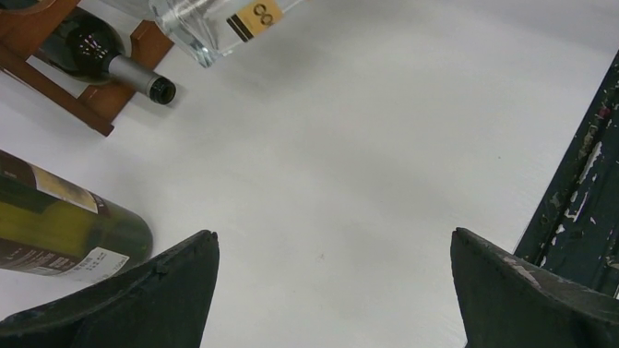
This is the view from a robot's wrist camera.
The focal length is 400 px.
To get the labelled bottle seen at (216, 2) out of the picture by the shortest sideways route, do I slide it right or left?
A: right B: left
B
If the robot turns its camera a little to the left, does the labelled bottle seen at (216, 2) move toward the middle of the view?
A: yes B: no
A
